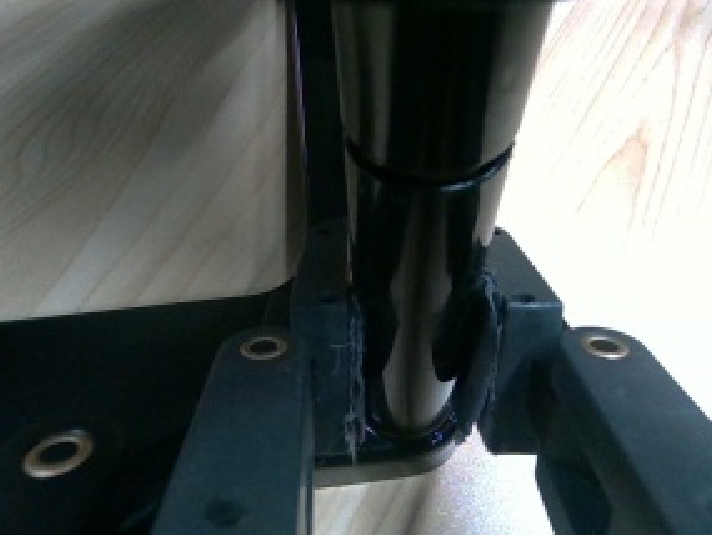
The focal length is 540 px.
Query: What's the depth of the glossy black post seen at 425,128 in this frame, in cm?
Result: 5.5
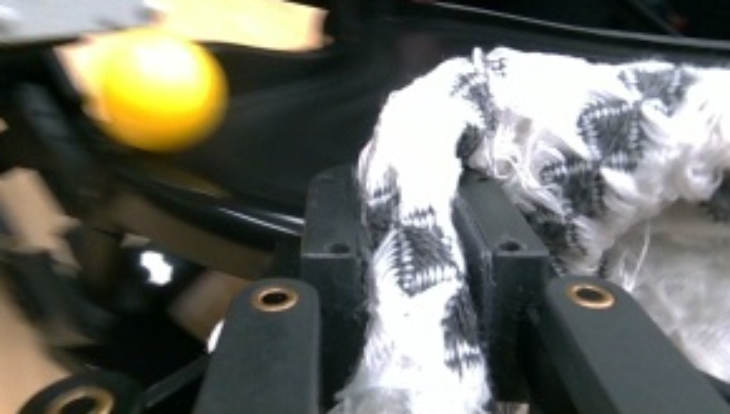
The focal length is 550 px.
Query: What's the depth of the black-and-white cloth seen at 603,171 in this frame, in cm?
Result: 9.4
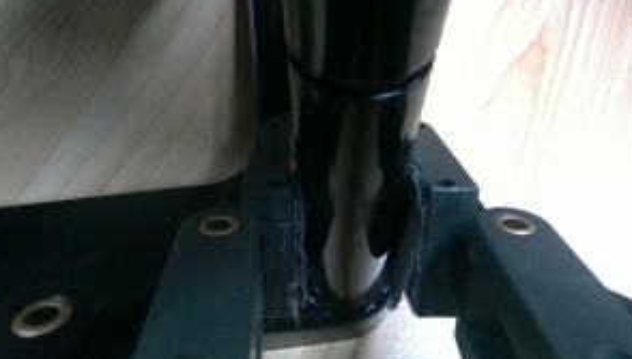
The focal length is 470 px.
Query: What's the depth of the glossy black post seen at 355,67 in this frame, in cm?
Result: 5.7
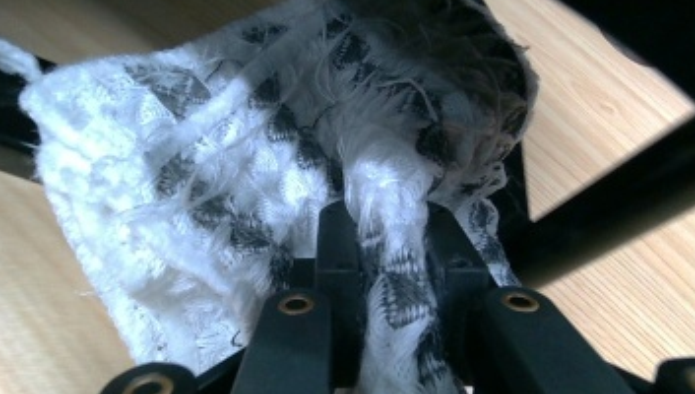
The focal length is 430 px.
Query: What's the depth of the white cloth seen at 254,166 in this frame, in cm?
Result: 9.7
